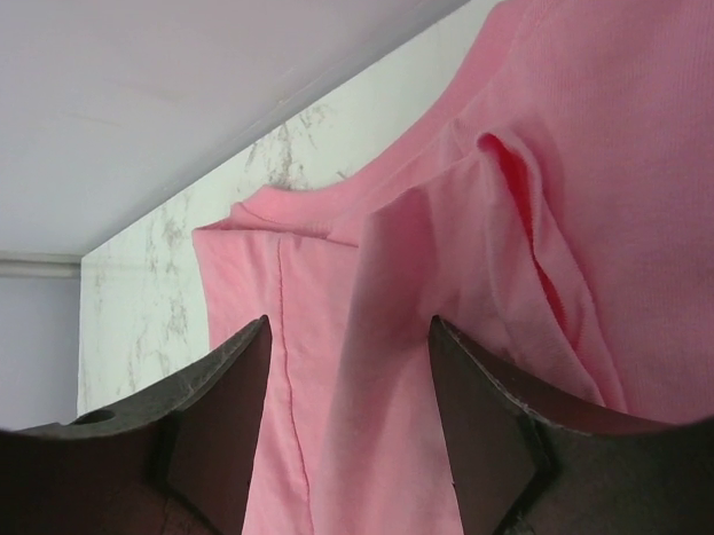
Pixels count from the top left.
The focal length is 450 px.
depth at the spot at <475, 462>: 3.9 inches
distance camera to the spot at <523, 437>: 2.8 inches
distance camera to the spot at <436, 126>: 6.1 inches
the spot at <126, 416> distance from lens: 2.9 inches
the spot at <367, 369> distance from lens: 5.8 inches
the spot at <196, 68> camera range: 7.9 inches
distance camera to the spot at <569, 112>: 4.5 inches
